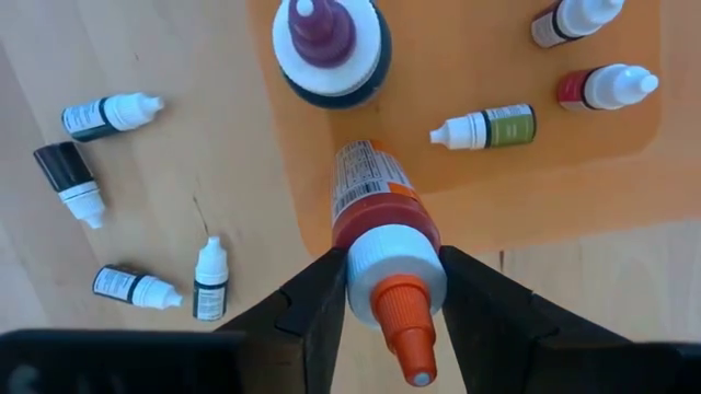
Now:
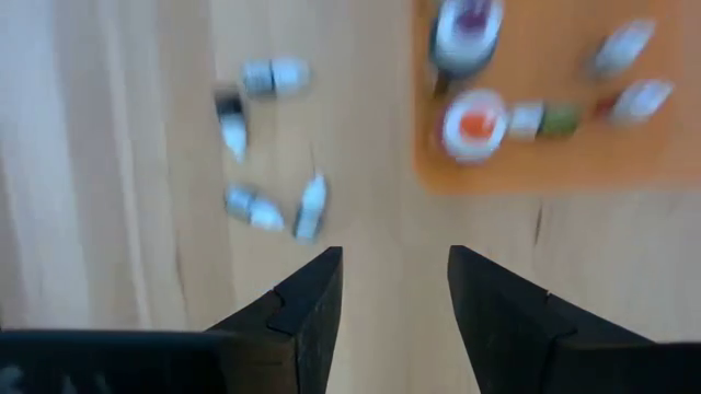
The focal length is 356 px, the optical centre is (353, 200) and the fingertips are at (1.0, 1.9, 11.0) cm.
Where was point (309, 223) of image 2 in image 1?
[210, 302]
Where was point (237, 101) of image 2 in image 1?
[73, 155]
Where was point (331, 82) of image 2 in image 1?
[194, 104]
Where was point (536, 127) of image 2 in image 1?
[482, 137]
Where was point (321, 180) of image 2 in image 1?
[217, 241]
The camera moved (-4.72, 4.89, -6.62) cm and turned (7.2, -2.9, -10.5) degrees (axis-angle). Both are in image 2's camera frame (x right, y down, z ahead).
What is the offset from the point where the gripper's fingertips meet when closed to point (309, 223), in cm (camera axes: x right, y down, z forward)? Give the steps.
In image 1: (210, 302)
Lens distortion: small
With the camera's turn undone = (210, 302) rotated by (-7.2, 2.9, 10.5) degrees = (205, 322)
Shift in x = 205 - 309 = -104 px
Pixels from centre = 205 - 353 = -148 px
Depth = (focal length × move right - pixels from centre × move ahead) / shift = (356 × (-4.72) - (-148) × (-6.62)) / (-104) = (-1680.32 - 979.76) / (-104) = -2660.08 / (-104) = 25.6 cm
Right of the camera = (x - centre x) × depth / focal length = (309 - 353) × 25.6 / 356 = -3.2 cm
Down from the camera = (y - centre y) × depth / focal length = (223 - 200) × 25.6 / 356 = 1.7 cm
Offset = (right, down, depth) - fingertips = (-3.2, 1.7, 25.6) - (1.0, 1.9, 11.0) = (-4.2, -0.2, 14.6) cm
Is that point where the fingertips would close? no
